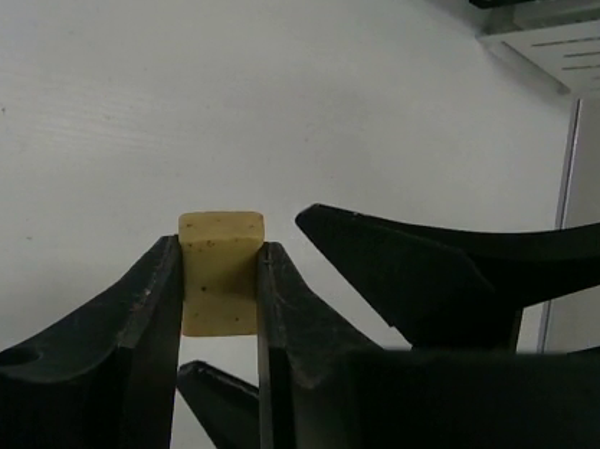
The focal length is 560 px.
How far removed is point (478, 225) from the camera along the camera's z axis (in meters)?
0.554

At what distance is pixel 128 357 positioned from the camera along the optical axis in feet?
0.255

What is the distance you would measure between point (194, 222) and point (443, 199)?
403mm

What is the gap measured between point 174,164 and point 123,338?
0.252 metres

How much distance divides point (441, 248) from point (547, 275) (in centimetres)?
3.7

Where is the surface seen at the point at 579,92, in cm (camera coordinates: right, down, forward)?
(29.1, -13.9, 61.1)

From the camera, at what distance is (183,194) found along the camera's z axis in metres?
0.331

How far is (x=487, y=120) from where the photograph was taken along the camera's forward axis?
541mm

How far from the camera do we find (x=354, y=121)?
421 millimetres

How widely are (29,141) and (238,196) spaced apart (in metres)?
0.134

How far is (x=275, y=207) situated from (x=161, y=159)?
93mm

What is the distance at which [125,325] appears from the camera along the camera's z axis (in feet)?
0.284

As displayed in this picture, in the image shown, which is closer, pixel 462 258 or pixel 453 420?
pixel 453 420

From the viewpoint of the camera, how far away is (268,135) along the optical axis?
36.8 centimetres

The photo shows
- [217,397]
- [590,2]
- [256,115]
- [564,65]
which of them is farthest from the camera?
[564,65]

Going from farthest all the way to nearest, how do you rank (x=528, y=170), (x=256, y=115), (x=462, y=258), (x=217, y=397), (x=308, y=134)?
(x=528, y=170), (x=308, y=134), (x=256, y=115), (x=462, y=258), (x=217, y=397)

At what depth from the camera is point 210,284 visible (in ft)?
0.459

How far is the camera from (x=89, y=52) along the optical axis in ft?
0.919

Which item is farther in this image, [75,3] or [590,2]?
[590,2]

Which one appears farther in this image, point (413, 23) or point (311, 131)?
point (413, 23)

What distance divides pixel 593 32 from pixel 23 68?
1.405ft

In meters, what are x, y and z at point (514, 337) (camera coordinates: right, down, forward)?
(0.083, 0.044, 0.231)

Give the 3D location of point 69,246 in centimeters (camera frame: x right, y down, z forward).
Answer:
(-12.2, 1.2, 28.8)
